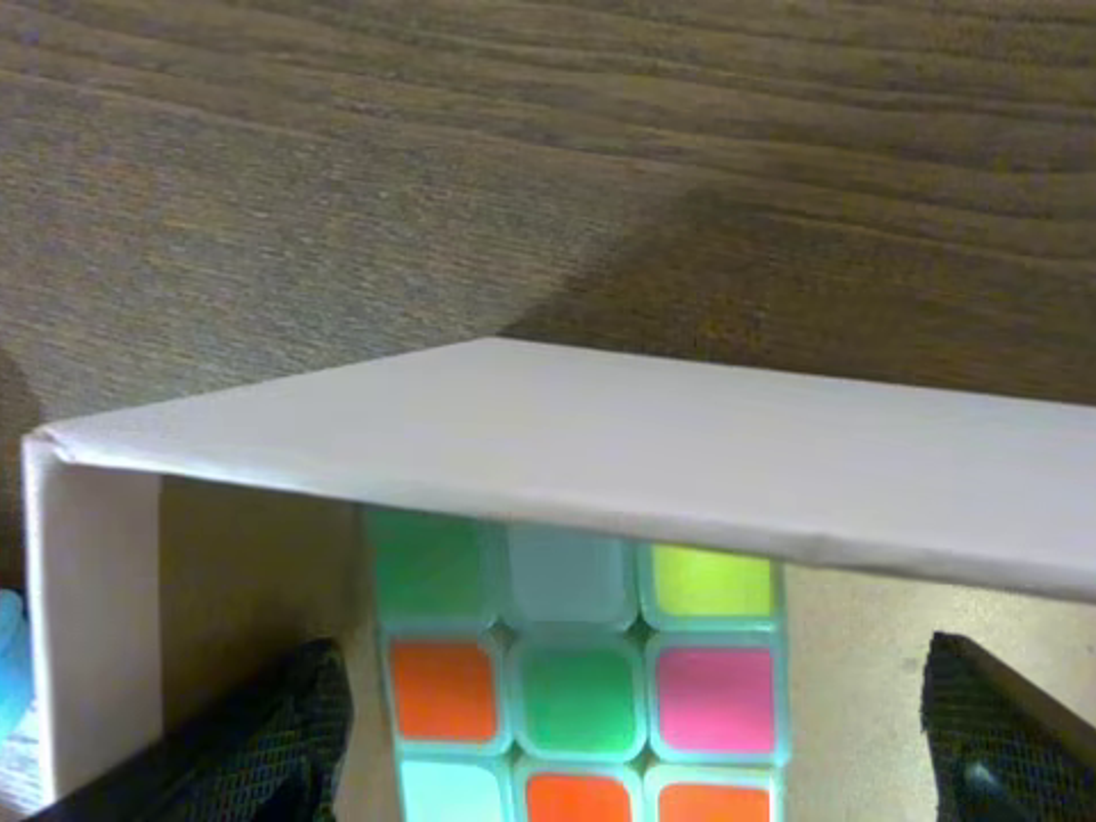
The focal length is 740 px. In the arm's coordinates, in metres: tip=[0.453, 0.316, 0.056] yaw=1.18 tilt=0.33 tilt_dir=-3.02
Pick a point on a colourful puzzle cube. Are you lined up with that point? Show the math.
Colourful puzzle cube: at (574, 677)
Where the gripper would land: (624, 656)
Offset right in the picture ≈ -0.007 m
Offset up in the picture ≈ -0.004 m
Picture right, in the arm's axes = (cos(yaw), sin(yaw)) = (cos(1.18), sin(1.18)) = (0.381, 0.925)
Picture up, in the arm's axes = (-sin(yaw), cos(yaw)) = (-0.925, 0.381)
Move = offset right × picture right + offset up × picture up = -0.007 × (0.381, 0.925) + (-0.004) × (-0.925, 0.381) = (0.001, -0.008) m
Goal = tip + move = (0.453, 0.316) + (0.001, -0.008) = (0.454, 0.308) m
Distance to move = √(0.001² + (-0.008)²) = 0.008 m
Lined up (within 0.02 m)? 0.008 < 0.02, so yes
